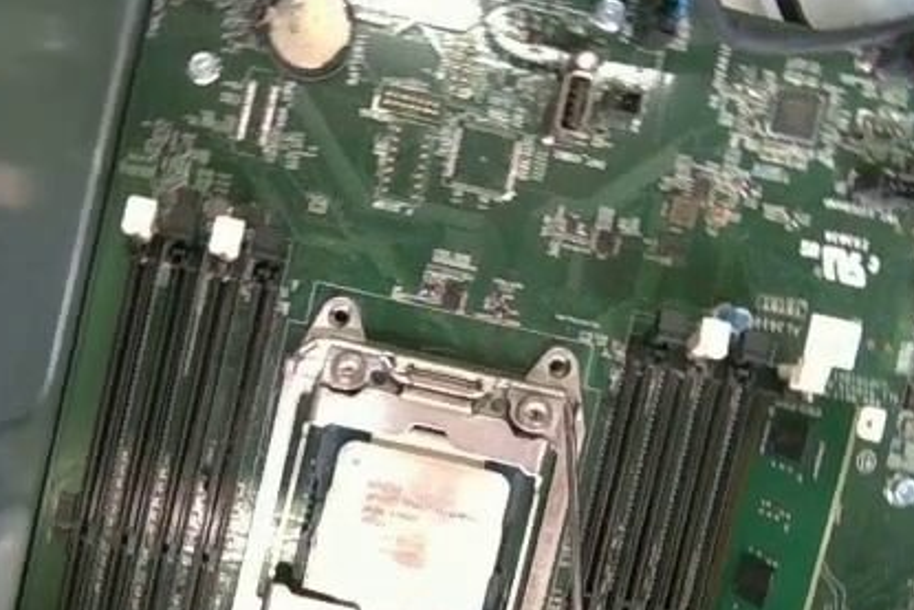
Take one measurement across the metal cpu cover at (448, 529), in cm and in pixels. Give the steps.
True span ≈ 7.6 cm
Edges: (260, 490), (557, 553)
Span in pixels = √((557 − 260)² + (553 − 490)²) = 304 px
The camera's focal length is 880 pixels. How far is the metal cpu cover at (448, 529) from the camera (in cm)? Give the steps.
Depth = focal length × true span / span in pixels = 880 × 7.6 / 304 = 22.0 cm
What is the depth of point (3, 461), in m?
0.192
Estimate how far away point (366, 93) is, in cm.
21.6
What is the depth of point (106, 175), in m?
0.215
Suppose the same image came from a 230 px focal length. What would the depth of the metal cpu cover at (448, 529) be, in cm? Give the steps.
Depth = focal length × true span / span in pixels = 230 × 7.6 / 304 = 5.8 cm
